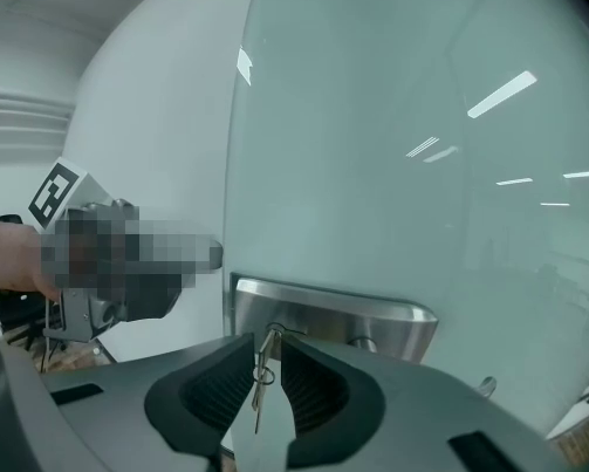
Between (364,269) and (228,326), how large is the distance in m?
0.136

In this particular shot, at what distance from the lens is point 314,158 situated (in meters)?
0.128

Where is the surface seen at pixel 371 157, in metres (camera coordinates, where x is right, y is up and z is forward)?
(0.057, 0.057, 0.122)

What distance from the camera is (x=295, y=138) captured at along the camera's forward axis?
0.128 meters

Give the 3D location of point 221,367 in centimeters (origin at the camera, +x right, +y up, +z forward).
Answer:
(-3.1, -5.9, 6.3)

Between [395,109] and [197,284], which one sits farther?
[197,284]

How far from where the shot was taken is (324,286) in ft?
0.446

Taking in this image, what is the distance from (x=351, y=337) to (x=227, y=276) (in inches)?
4.58

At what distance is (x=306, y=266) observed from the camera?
13.7 centimetres

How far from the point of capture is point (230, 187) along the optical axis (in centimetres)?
14.1

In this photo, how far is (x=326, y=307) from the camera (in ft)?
0.415

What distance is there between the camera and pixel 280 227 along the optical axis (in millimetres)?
137

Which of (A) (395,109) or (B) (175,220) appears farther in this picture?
(B) (175,220)

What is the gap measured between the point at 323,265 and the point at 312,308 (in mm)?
34

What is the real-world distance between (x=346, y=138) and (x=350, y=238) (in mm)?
73

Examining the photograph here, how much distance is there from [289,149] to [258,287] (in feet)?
0.364

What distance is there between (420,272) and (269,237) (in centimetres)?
12.1

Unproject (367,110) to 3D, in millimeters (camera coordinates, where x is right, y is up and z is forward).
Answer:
(58, 95, 119)

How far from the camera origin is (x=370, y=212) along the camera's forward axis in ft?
0.411

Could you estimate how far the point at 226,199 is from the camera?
143 millimetres
